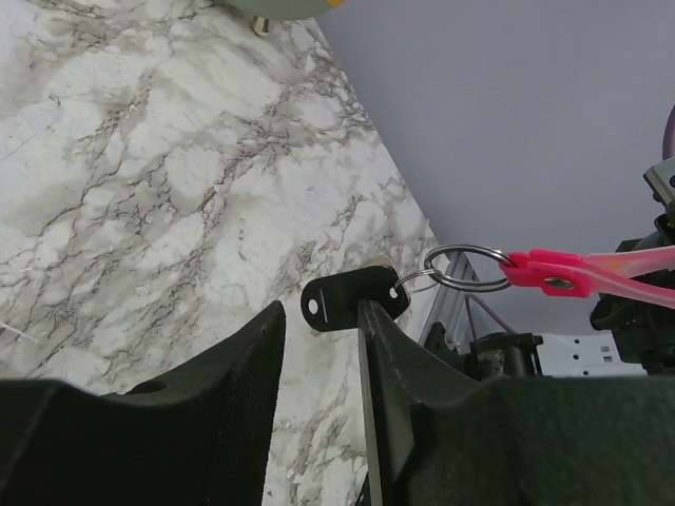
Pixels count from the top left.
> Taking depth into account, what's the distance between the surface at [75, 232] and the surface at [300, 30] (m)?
around 0.455 meters
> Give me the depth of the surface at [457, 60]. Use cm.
around 61.8 centimeters
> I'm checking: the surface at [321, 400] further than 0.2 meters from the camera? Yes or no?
yes
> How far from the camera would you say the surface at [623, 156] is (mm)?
around 600 millimeters
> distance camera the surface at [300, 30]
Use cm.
around 58.3 centimeters
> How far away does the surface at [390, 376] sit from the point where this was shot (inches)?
around 3.1 inches
